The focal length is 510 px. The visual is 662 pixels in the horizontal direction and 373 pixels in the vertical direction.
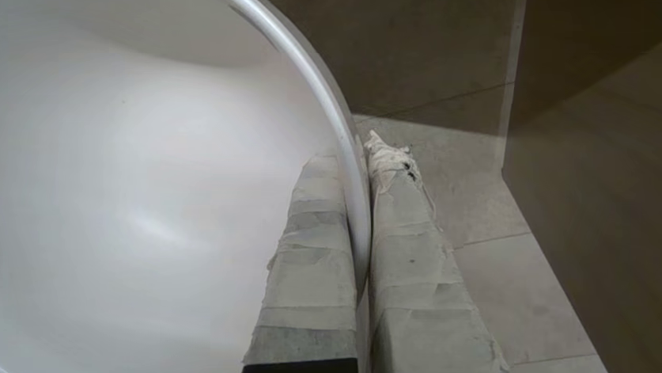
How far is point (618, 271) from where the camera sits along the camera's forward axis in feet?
1.622

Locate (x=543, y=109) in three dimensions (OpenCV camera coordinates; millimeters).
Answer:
(333, -120, 815)

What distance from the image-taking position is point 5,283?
5.38 inches

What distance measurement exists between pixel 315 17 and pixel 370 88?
195 millimetres

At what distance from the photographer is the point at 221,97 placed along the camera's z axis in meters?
0.152

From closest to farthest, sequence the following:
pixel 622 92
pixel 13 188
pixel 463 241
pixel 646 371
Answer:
pixel 13 188, pixel 646 371, pixel 622 92, pixel 463 241

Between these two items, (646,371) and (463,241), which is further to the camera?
(463,241)

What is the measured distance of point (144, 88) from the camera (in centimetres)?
15.1

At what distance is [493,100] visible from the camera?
110.0cm

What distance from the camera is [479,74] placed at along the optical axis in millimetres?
1091

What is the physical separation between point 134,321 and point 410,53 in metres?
1.027

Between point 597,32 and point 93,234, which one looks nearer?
point 93,234

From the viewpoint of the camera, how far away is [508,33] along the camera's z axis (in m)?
1.060

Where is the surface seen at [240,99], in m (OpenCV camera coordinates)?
(-0.027, -0.026, 0.151)

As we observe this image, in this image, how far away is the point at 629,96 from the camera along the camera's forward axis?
1.647 ft

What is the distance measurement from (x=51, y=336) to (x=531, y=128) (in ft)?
2.845

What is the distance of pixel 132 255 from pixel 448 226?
109.2 centimetres

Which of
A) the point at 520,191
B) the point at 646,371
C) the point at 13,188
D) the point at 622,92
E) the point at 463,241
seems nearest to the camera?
the point at 13,188

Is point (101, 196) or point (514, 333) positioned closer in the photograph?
point (101, 196)

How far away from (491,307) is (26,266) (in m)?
1.231

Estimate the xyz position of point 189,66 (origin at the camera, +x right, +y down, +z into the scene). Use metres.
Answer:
(-0.041, -0.035, 0.147)

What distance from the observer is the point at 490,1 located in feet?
3.449

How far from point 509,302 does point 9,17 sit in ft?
4.171
